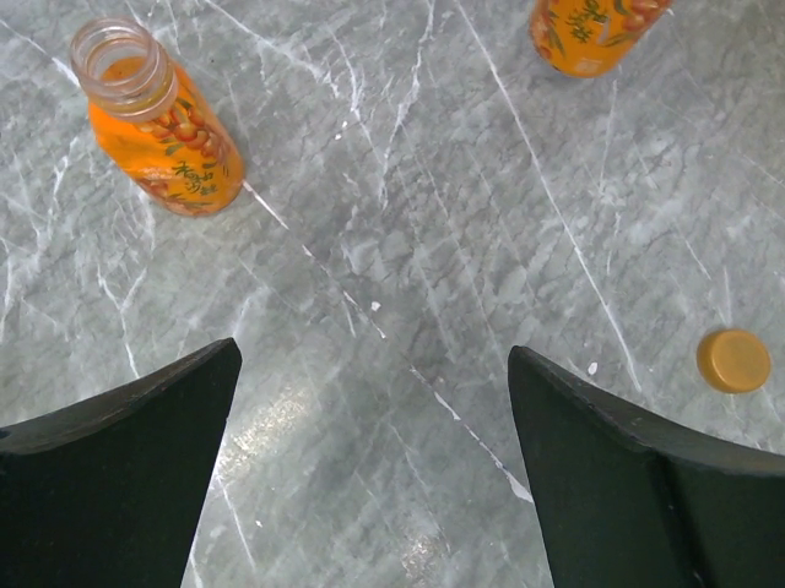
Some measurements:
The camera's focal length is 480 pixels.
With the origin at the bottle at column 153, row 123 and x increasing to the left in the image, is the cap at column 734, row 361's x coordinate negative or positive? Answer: Negative.
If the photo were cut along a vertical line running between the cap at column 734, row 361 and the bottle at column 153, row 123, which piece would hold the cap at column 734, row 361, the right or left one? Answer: Right.
